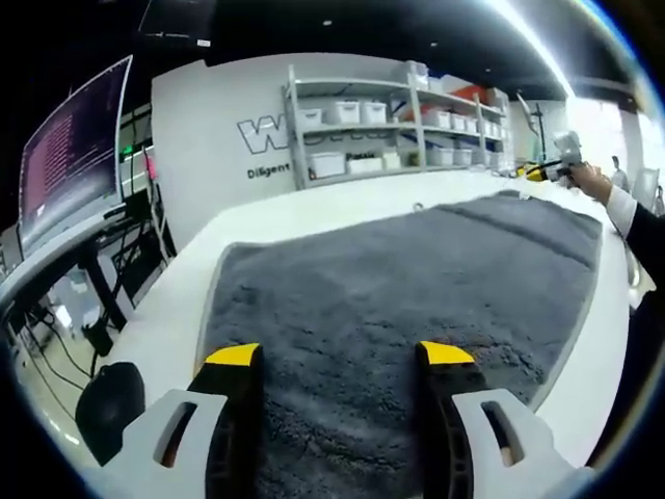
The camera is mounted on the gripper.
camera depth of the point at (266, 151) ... 2.444m
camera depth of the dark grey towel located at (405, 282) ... 0.191m
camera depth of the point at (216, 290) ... 0.213m
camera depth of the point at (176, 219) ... 2.190m
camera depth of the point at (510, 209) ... 0.345m
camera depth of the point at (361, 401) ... 0.094m
